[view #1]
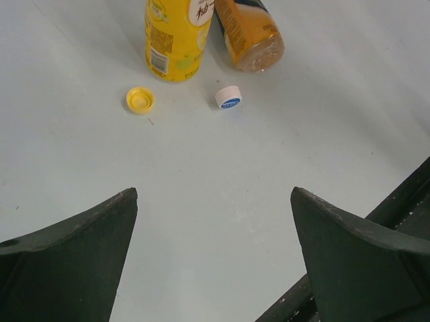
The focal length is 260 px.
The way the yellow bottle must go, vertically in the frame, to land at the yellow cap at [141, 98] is down.
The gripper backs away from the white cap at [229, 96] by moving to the left.
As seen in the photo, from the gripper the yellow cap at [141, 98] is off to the left.
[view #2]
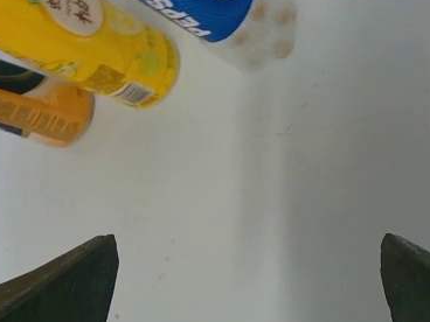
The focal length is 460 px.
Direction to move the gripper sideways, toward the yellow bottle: left.
